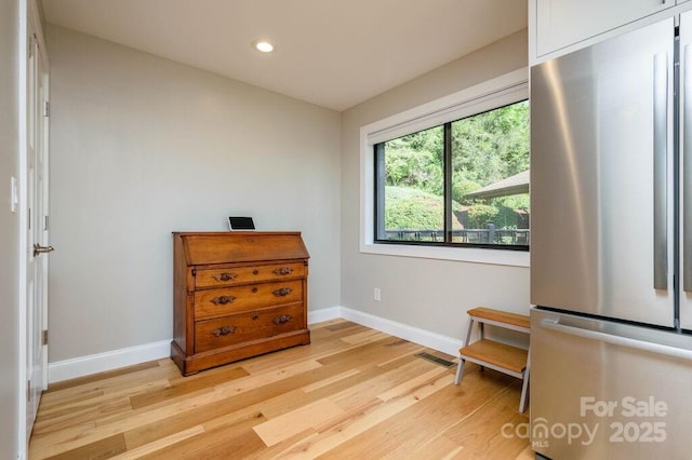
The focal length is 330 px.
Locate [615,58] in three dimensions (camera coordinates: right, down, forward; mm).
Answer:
(1033, -656, 1253)

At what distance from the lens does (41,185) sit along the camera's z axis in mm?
2043

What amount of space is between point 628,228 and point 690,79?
0.53 m

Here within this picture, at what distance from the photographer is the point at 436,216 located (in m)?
2.96

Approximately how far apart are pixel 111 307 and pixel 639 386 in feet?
10.00

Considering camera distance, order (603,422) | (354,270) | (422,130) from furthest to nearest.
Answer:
(354,270) → (422,130) → (603,422)

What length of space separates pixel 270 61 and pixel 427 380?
2.71 meters

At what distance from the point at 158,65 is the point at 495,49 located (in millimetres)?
2595

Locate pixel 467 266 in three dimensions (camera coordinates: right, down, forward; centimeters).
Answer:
(95, 28, 257)

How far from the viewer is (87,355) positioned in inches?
90.9

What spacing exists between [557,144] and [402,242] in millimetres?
1958

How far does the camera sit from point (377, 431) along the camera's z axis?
169 cm

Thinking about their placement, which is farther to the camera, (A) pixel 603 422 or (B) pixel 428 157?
(B) pixel 428 157

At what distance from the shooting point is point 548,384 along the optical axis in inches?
56.2

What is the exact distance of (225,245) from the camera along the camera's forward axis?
2547 mm

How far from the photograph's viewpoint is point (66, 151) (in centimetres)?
224

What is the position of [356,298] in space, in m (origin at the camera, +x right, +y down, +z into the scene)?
(0.11, 0.75, 3.59)

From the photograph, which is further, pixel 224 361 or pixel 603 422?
pixel 224 361

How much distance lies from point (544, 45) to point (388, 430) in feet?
6.66

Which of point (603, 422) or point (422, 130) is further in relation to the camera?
point (422, 130)

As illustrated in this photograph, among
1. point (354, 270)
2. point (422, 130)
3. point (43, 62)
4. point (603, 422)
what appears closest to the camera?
point (603, 422)

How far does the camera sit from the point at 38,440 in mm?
1601

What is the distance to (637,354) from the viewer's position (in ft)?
3.93
